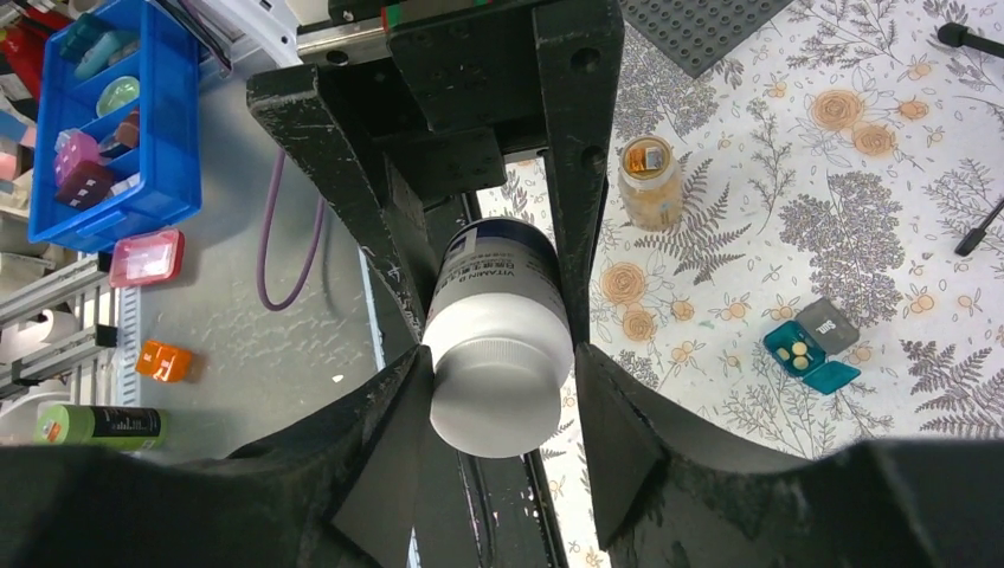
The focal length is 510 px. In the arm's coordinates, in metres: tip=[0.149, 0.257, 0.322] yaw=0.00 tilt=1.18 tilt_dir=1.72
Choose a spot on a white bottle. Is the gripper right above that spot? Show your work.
White bottle: pixel (496, 337)
Spot straight below the gripper: (504, 352)
Offset right in the image ≈ -0.001 m
Offset up in the image ≈ 0.003 m
Image right, in the arm's axes = (cos(yaw), sin(yaw)) = (cos(0.00), sin(0.00)) = (1.000, 0.000)
Image up, in the arm's axes = (-sin(yaw), cos(yaw)) = (0.000, 1.000)
Move = offset right * image right + offset up * image up = -0.001 * (1.000, 0.000) + 0.003 * (0.000, 1.000) = (-0.001, 0.003) m
New position = tip + move = (0.149, 0.257) + (-0.001, 0.003) = (0.148, 0.260) m
Distance to move = sqrt((-0.001)^2 + 0.003^2) = 0.003 m
Lined up (within 0.02 m)? 0.003 < 0.02, so yes
